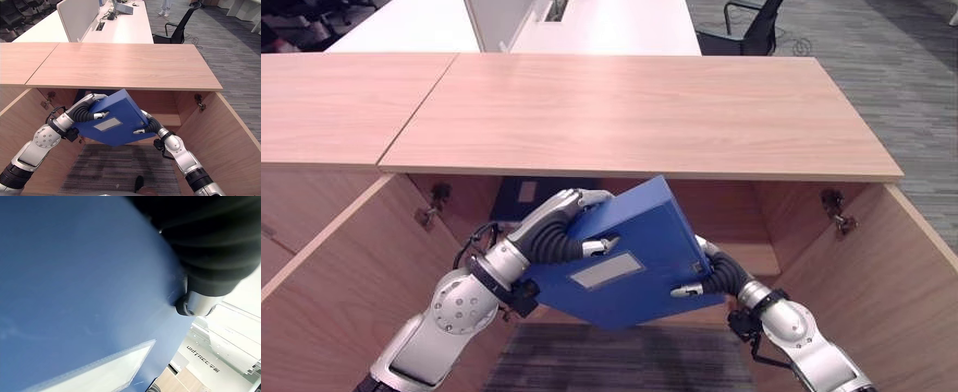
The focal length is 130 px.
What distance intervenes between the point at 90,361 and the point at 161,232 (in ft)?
0.269

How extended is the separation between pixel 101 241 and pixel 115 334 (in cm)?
5.4

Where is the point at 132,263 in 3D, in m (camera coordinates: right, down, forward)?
(0.000, -0.018, 0.062)

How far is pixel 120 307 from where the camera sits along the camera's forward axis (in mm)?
72

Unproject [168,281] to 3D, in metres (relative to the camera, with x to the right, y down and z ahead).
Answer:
(0.022, -0.013, 0.081)

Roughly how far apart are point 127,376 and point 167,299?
0.276 feet

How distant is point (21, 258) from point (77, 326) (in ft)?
0.115

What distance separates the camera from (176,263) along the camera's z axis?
74mm

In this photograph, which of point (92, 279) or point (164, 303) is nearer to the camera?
point (92, 279)

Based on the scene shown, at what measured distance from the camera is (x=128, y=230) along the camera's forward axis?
0.054m

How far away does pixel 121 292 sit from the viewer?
0.067 meters

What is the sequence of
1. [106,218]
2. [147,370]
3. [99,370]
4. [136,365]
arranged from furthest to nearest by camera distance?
[147,370], [136,365], [99,370], [106,218]

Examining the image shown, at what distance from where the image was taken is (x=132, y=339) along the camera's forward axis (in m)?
0.093

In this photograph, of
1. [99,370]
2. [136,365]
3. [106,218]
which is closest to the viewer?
[106,218]

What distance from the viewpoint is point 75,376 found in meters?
0.078

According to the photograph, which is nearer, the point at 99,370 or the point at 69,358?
the point at 69,358

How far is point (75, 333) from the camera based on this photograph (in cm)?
6.4

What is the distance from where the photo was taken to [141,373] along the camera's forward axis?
0.144 metres

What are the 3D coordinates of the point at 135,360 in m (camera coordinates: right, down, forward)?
(0.002, 0.050, 0.110)

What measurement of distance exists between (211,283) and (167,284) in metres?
0.024

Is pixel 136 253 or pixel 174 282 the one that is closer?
pixel 136 253

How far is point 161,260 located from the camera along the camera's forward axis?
0.228 ft

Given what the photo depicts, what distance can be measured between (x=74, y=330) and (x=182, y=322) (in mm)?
102
